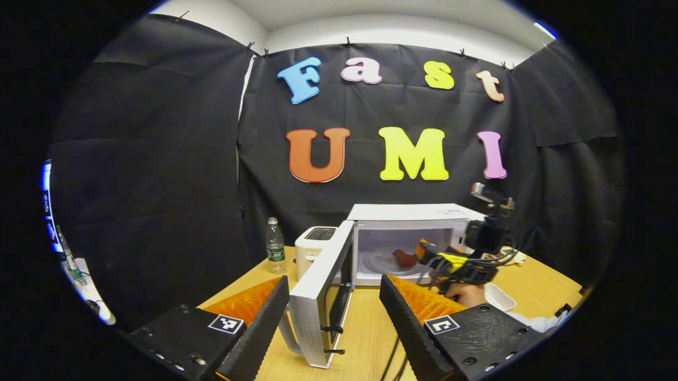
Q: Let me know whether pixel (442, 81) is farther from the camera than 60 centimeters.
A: Yes.
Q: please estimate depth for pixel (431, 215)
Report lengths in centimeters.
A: 48.5 centimeters or so.
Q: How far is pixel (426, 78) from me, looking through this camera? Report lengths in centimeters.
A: Approximately 81.8 centimeters.
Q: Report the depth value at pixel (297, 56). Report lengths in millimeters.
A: Around 884 millimeters.
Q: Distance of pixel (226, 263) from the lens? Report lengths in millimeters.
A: About 765 millimeters.
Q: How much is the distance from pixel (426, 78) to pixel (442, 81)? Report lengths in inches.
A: Roughly 4.0 inches.
